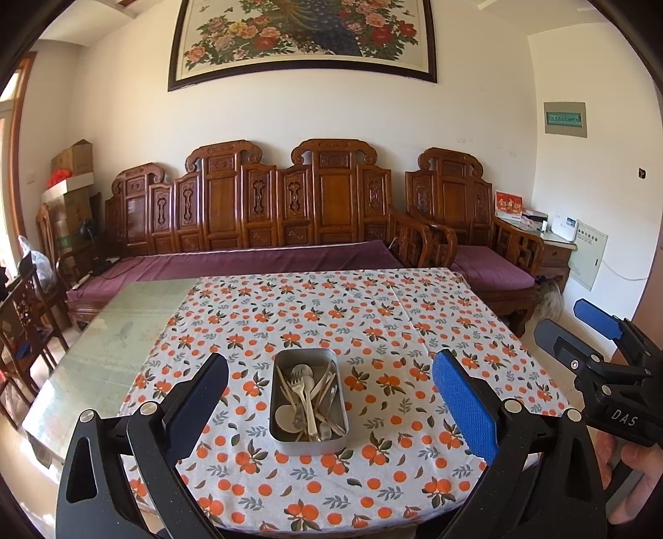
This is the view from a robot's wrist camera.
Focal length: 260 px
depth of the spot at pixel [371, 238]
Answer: 1553 mm
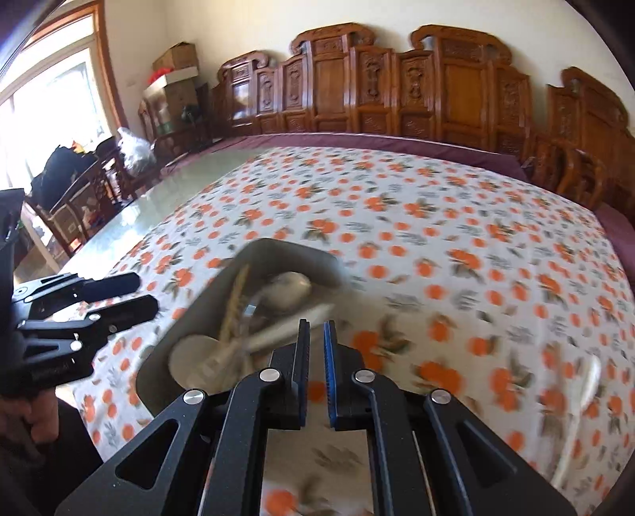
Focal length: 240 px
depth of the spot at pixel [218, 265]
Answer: 327 mm
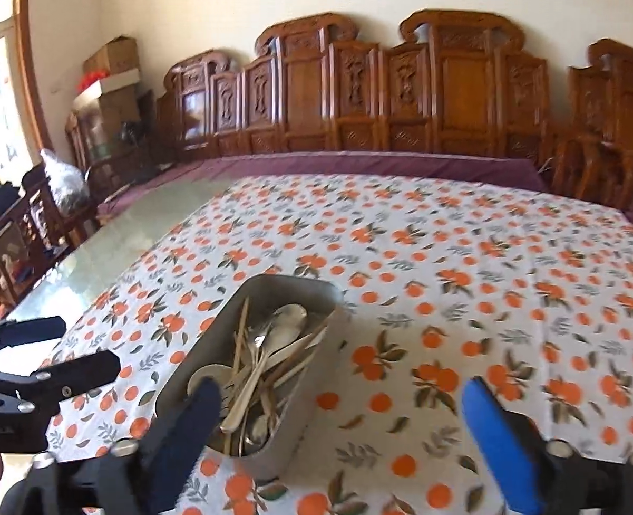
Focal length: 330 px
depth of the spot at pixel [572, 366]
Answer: 250 mm
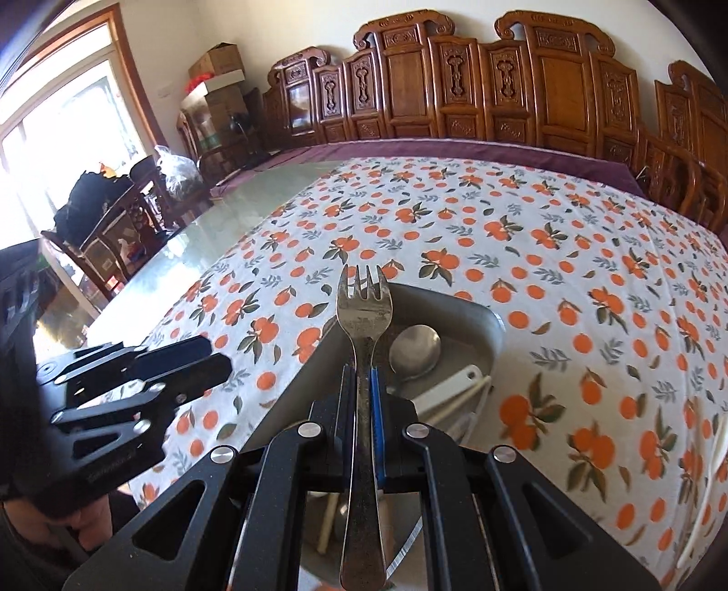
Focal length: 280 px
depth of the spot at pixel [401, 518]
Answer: 151 mm
